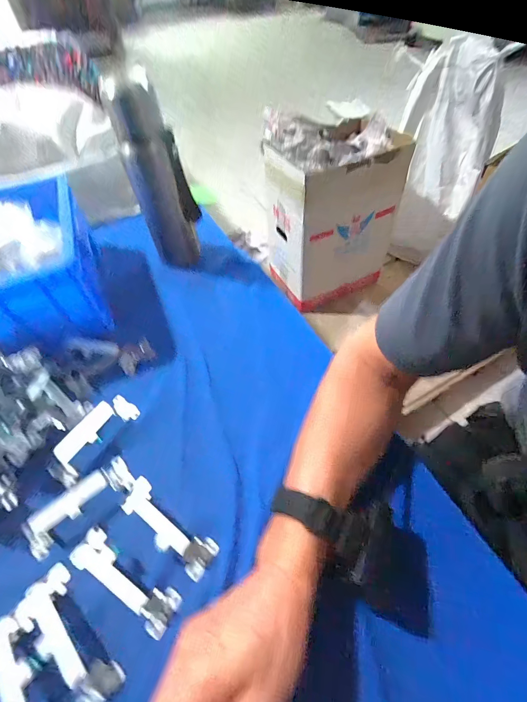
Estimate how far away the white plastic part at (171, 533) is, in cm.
30.3
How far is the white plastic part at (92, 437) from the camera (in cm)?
35.8
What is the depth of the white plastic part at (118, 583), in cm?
28.1
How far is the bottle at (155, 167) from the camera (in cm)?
45.0
